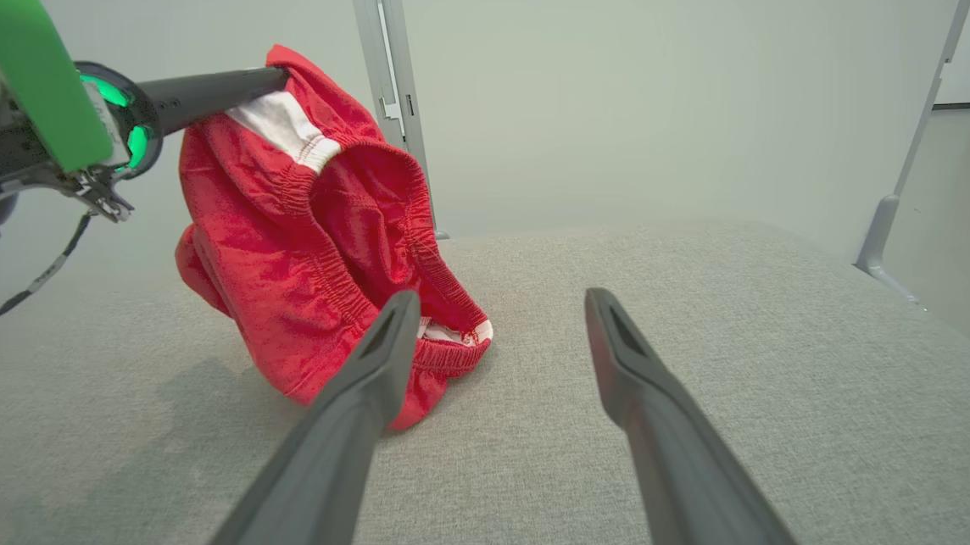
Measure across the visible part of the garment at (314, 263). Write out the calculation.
True size: about 13.7 cm
Endpoints: (241, 333), (418, 166)
Size in pixels = sqrt((418 - 241)^2 + (333 - 166)^2) = 243 px
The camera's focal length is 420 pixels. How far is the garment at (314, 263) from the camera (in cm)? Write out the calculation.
Depth = focal length * true size / size in pixels = 420 * 13.7 / 243 = 23.7 cm
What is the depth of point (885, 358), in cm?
28.2
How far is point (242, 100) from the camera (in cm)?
22.4
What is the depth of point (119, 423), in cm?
27.7
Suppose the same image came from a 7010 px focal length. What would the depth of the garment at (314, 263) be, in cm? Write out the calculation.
Depth = focal length * true size / size in pixels = 7010 * 13.7 / 243 = 395.2 cm
